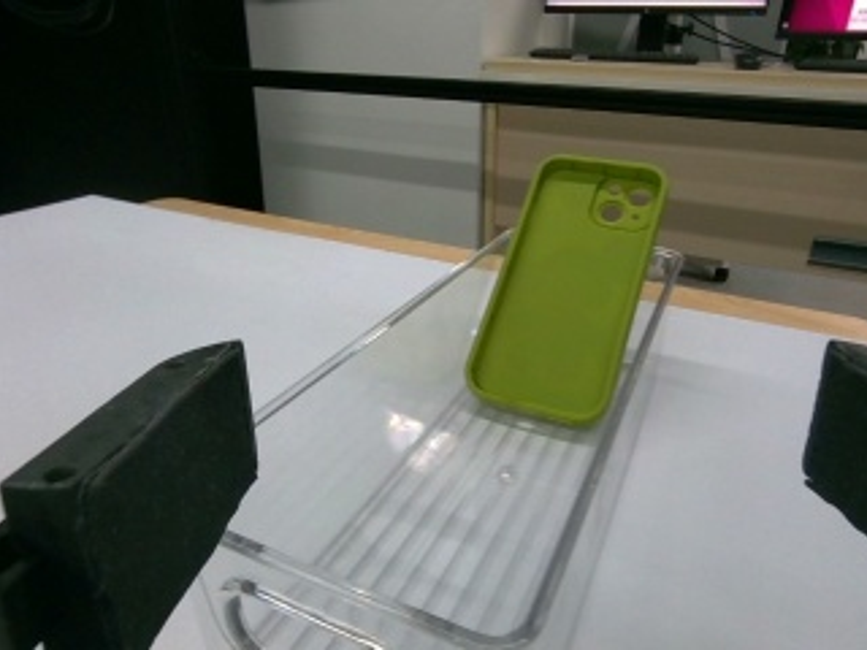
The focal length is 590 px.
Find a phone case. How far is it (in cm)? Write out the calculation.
Position in the image: (567, 291)
Opposite edges: (501, 267), (637, 304)
Size in the image = √((637 - 501)² + (304 - 267)²) = 141 px
Physical size ≈ 7.6 cm
Distance from the camera = focal length · physical size / size in the image = 590 · 7.6 / 141 = 31.8 cm
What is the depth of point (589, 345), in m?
0.300
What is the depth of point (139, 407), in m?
0.071
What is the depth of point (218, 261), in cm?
49.4
